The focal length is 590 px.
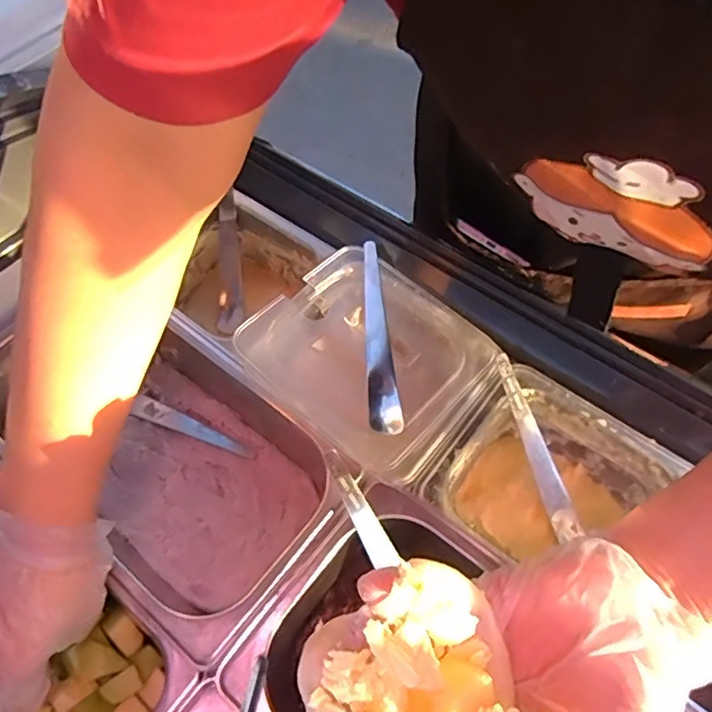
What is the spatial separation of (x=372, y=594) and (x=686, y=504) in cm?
16.4

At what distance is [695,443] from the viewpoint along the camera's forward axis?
1.973 ft

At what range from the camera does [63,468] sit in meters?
0.330

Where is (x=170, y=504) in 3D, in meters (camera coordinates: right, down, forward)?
(-0.162, 0.130, 0.510)

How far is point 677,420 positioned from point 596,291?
0.893ft

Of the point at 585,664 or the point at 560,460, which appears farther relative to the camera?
the point at 560,460

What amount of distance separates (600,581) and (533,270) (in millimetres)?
249

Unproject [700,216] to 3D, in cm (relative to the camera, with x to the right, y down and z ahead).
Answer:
(14.4, -5.9, 25.1)

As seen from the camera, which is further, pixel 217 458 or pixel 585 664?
pixel 217 458

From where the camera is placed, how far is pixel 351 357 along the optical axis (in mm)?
505

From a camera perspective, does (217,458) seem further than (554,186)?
Yes

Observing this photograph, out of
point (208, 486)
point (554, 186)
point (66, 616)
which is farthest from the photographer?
point (208, 486)

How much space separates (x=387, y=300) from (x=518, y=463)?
185 millimetres

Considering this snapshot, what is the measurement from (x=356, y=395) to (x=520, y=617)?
0.232m

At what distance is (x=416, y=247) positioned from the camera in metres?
0.568

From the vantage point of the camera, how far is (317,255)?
0.573 m

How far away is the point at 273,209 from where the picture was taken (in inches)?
22.17

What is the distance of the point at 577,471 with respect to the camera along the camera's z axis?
0.516 meters

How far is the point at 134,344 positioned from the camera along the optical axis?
33.1cm

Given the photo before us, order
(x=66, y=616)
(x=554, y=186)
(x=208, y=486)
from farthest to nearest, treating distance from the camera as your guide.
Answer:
(x=208, y=486), (x=66, y=616), (x=554, y=186)

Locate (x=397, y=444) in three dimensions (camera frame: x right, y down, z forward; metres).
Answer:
(0.031, 0.067, 0.449)

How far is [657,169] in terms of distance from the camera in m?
0.235

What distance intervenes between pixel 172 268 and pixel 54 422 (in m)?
0.107
